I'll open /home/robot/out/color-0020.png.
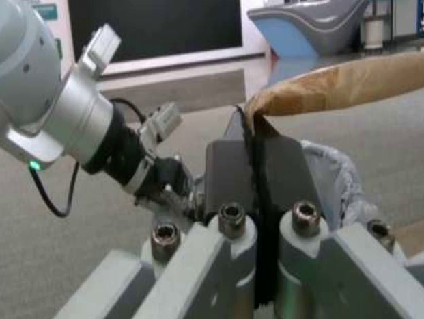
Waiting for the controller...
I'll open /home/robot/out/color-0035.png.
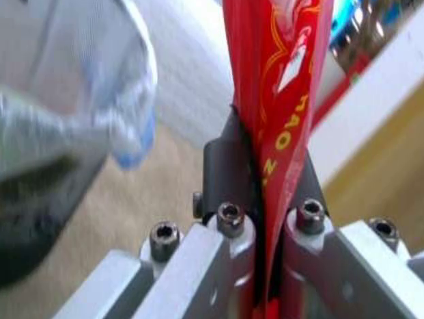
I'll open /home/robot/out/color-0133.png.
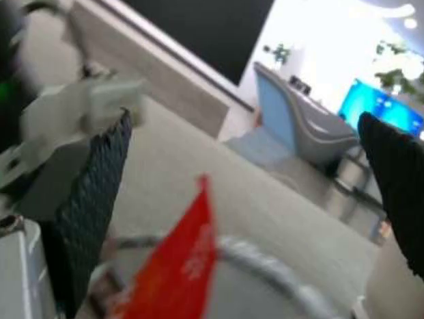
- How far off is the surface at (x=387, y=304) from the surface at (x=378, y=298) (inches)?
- 1.7 inches
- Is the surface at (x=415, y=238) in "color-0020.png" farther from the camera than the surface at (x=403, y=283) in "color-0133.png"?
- no
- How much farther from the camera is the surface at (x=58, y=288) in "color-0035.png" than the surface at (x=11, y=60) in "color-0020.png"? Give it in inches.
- 10.2 inches
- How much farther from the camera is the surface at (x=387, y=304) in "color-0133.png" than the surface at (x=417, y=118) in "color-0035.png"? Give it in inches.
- 42.4 inches
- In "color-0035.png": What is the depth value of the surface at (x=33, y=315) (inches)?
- 19.3 inches
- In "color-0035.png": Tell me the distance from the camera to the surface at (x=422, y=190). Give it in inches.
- 17.9 inches
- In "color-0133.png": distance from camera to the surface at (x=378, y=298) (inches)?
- 58.7 inches
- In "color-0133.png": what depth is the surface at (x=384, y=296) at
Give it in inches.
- 57.6 inches
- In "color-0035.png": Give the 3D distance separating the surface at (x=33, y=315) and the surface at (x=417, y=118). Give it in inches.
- 21.4 inches
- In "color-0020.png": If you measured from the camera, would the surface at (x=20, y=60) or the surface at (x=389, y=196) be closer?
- the surface at (x=20, y=60)
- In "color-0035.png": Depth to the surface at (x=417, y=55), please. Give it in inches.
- 42.6 inches
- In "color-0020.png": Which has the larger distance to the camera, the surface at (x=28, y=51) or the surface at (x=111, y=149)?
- the surface at (x=111, y=149)
